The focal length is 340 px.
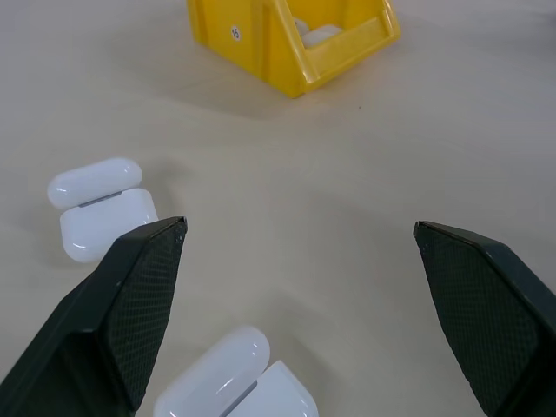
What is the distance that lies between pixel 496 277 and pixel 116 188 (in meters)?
0.164

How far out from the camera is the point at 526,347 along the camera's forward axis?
0.197 ft

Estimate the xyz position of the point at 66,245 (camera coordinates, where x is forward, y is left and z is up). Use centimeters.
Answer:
(16.0, 9.8, -1.7)

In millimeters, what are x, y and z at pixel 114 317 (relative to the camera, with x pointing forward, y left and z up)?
(59, 28, -19)

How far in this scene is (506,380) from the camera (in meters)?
0.064

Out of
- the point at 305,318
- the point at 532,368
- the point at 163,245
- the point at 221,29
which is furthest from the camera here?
the point at 221,29

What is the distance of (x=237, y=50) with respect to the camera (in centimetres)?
28.0

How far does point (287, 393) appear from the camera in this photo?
0.390ft

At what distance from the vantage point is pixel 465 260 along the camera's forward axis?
0.077 meters

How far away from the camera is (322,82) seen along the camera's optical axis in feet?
0.837

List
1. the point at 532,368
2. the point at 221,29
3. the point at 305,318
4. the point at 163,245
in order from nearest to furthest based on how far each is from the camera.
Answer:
1. the point at 532,368
2. the point at 163,245
3. the point at 305,318
4. the point at 221,29

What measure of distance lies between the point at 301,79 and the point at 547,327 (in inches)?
8.74

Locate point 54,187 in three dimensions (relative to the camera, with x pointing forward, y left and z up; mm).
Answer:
(164, 107, 10)

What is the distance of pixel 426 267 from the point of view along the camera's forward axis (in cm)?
9.7

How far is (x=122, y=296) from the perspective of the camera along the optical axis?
0.062 meters

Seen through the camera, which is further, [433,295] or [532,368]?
[433,295]

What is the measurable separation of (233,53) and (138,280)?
0.262 metres

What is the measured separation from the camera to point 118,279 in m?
0.063

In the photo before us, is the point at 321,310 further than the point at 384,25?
No

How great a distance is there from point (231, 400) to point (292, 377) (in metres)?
0.023

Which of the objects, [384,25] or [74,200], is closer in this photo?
[74,200]
